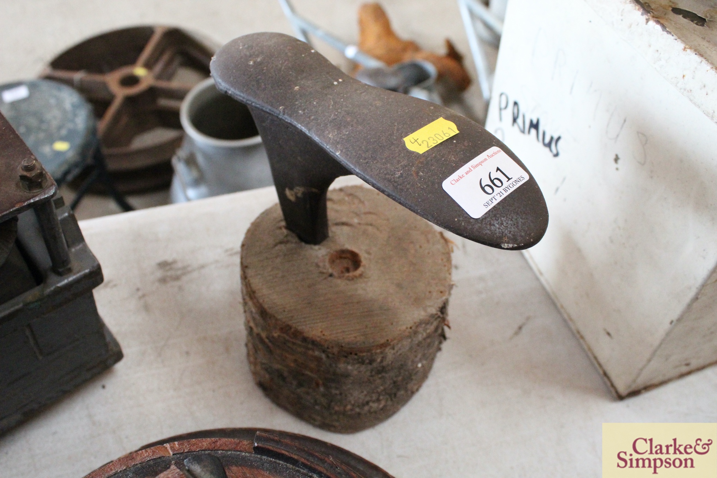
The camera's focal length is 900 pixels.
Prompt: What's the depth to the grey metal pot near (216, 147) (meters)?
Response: Approx. 1.000 meters

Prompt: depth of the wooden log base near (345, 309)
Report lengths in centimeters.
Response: Approx. 63.7 centimeters

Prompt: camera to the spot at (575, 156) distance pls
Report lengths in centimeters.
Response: Approx. 70.4 centimeters

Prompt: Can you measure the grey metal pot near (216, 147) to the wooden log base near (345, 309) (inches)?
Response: Approx. 16.5 inches

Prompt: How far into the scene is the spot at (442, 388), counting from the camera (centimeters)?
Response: Approx. 73.5 centimeters

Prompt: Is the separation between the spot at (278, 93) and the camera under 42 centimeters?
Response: No

